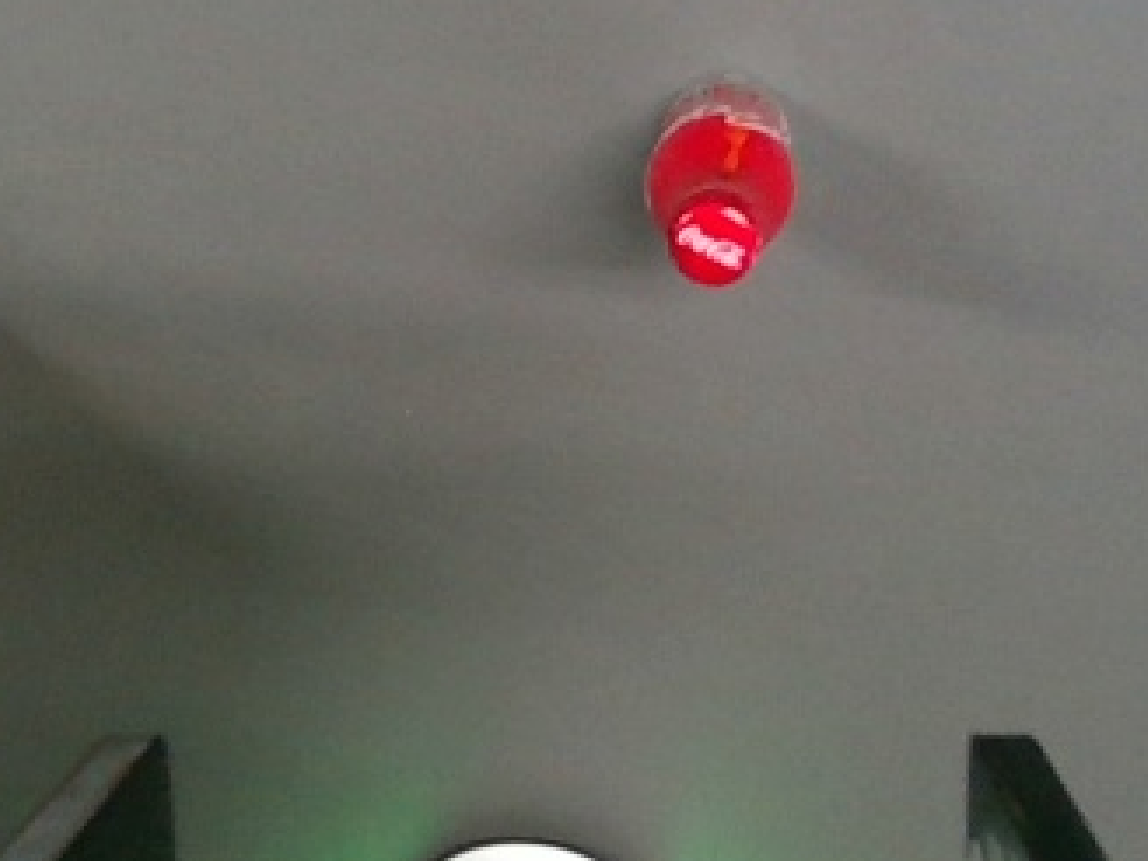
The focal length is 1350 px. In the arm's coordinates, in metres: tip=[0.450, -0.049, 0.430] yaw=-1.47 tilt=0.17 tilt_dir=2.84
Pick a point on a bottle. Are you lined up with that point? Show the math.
Bottle: at (722, 194)
Going straight down, the gripper lands at: (666, 235)
Offset right in the picture: about 0.017 m
Offset up in the picture: about 0.011 m
Picture right, in the arm's axes = (cos(yaw), sin(yaw)) = (cos(-1.47), sin(-1.47)) = (0.101, -0.995)
Picture up, in the arm's axes = (-sin(yaw), cos(yaw)) = (0.995, 0.101)
Move = offset right * picture right + offset up * picture up = 0.017 * (0.101, -0.995) + 0.011 * (0.995, 0.101) = (0.013, -0.016) m
Goal = tip + move = (0.450, -0.049) + (0.013, -0.016) = (0.463, -0.065) m
Length of the move = sqrt(0.013^2 + (-0.016)^2) = 0.021 m
Lined up (within 0.02 m)? 0.021 >= 0.02, so no
